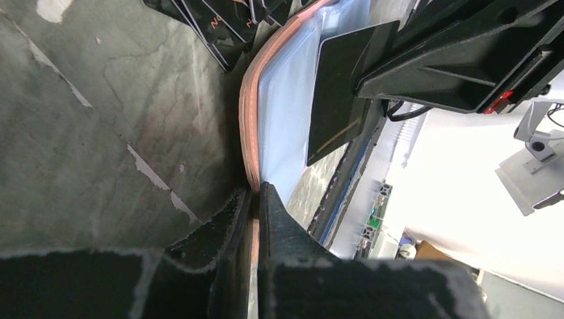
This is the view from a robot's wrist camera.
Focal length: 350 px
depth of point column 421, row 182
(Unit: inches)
Estimated at 70.0 inches.

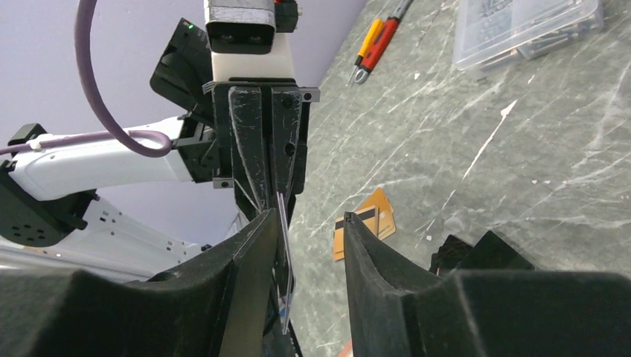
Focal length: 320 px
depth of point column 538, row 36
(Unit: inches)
Estimated at 12.6 inches.

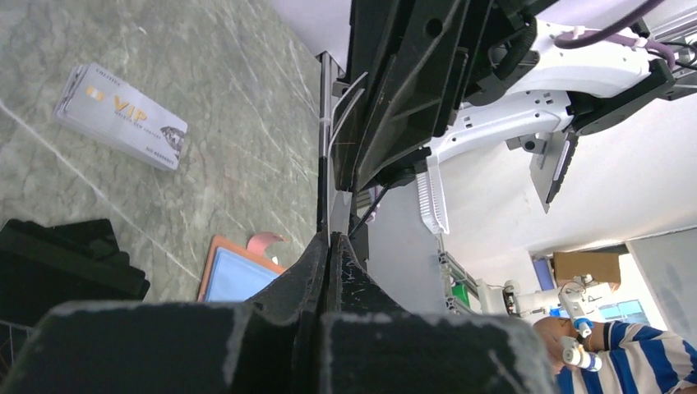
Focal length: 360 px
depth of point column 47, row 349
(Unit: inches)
Estimated at 1.2 inches.

